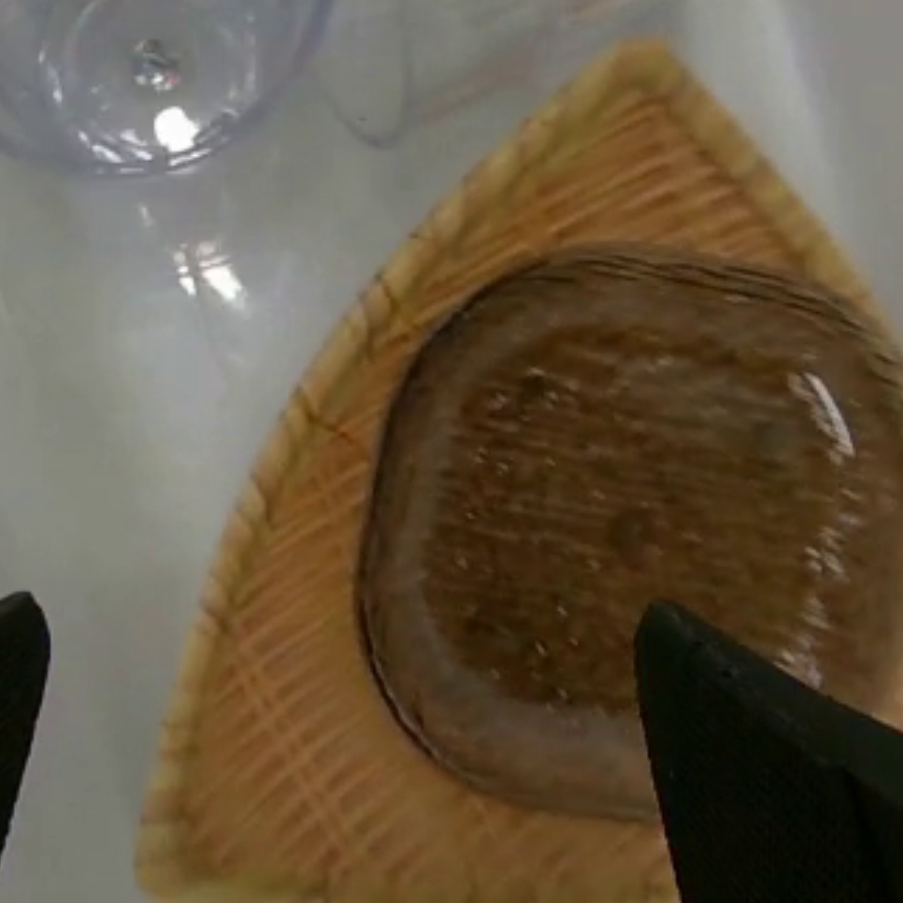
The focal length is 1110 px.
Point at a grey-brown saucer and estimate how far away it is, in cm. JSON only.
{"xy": [640, 534], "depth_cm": 27.2}
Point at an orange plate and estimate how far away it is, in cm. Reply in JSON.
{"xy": [304, 755], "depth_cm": 24.6}
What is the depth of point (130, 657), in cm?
29.5
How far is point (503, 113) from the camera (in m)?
0.285
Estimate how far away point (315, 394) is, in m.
0.251
